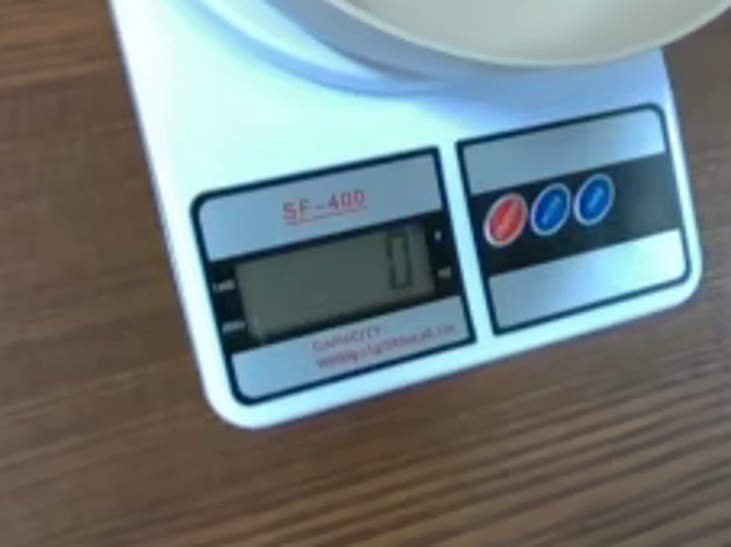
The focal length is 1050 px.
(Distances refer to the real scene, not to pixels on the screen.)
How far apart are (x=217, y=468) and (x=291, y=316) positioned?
0.046 m

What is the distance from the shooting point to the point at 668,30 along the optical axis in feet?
0.711

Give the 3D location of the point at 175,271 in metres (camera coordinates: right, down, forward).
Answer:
(-0.047, -0.001, 0.275)

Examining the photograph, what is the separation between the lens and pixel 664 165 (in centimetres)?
30.5

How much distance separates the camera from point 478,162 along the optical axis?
289mm

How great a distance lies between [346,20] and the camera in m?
0.203

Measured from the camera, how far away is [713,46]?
1.100 feet

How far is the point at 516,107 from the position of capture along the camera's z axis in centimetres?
29.2

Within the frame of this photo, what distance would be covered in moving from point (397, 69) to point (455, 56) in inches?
1.66

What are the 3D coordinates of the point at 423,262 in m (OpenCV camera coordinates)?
(0.017, -0.003, 0.286)

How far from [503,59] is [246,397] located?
0.385 ft

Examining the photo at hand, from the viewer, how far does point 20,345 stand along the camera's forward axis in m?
0.277

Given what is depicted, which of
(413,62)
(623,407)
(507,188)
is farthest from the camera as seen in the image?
(623,407)

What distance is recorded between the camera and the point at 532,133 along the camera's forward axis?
293 mm

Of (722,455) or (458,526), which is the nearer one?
(458,526)

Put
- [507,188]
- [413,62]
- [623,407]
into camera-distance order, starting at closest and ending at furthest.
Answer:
[413,62] → [507,188] → [623,407]

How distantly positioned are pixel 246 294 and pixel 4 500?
78 mm

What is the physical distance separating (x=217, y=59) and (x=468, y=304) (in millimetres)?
93

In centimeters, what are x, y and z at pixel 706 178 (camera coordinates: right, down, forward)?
(11.2, -3.1, 33.1)

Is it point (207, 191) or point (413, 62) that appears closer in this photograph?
point (413, 62)

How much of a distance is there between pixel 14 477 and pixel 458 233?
0.129 m

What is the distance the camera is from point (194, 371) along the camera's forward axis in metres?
0.287
